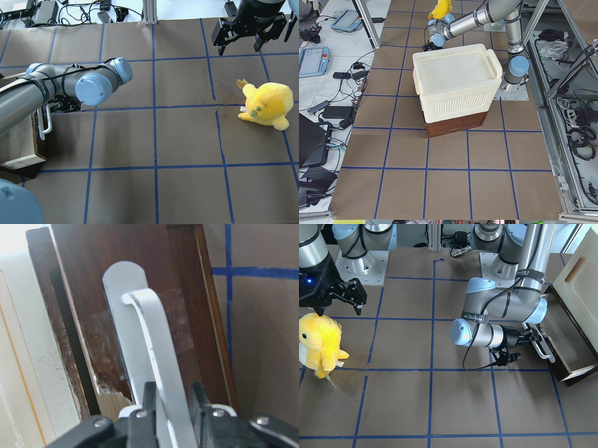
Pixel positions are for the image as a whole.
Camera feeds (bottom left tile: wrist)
Question: How far is the handle at column 152, row 361 from the end effector fingertips (centimeters)?
Answer: 4.0

